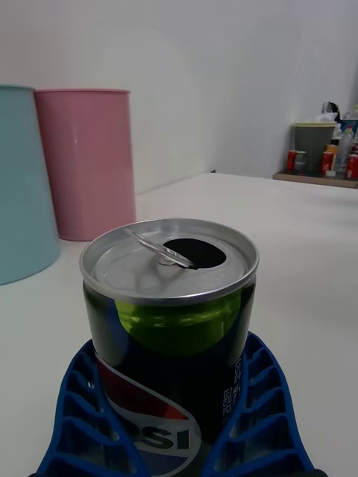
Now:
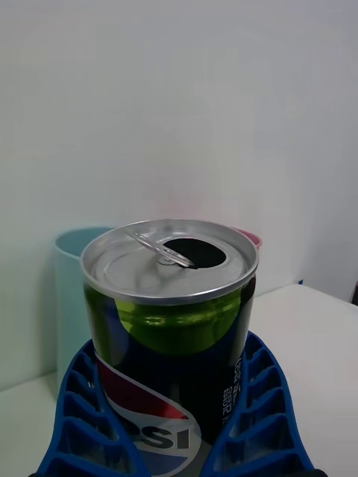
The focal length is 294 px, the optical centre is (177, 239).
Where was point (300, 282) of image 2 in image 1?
[214, 171]
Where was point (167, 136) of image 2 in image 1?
out of view
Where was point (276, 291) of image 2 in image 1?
[187, 178]
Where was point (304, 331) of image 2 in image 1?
[208, 197]
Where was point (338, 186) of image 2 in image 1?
[232, 66]
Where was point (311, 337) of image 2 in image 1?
[213, 200]
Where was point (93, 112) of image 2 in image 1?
out of view
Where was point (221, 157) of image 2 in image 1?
[79, 14]
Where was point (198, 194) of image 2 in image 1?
[62, 60]
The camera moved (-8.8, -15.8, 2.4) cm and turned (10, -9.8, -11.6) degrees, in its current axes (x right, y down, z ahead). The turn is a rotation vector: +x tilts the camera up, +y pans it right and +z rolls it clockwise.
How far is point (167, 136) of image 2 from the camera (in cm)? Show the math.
In image 1: out of view, so can't triangulate
Depth by eye ≈ 46.7 cm
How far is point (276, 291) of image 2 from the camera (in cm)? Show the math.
In image 1: (187, 178)
Lens distortion: small
Corrected for the turn = (187, 178) rotated by (-10, 9.8, 11.6) degrees = (244, 238)
Disparity in y = 238 - 291 = -53 px
Pixels from centre = 238 - 239 = -1 px
Depth = (focal length * move down - pixels from centre * move ahead) / disparity = (294 * (-15.8) - (-1) * 2.4) / (-53) = (-4645.2 - (-2.4)) / (-53) = -4642.8 / (-53) = 87.6 cm
